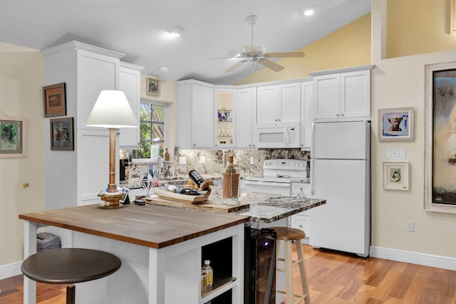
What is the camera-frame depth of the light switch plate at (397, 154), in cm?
416.8
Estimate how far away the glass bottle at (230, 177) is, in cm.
223.2
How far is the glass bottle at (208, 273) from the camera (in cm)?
181.1
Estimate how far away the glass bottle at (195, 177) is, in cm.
249.8
